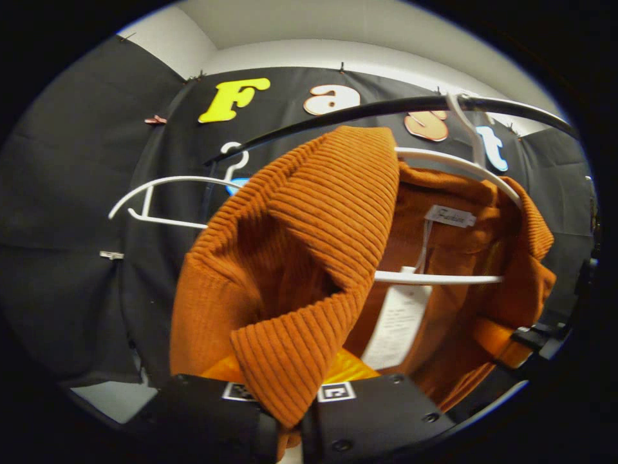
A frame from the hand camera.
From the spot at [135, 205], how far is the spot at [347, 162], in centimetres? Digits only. 97.5
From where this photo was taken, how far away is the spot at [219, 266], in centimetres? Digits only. 8.2
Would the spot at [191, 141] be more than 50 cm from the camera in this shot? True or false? true
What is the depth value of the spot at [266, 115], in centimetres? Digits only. 67.8
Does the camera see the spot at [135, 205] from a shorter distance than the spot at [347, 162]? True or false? false
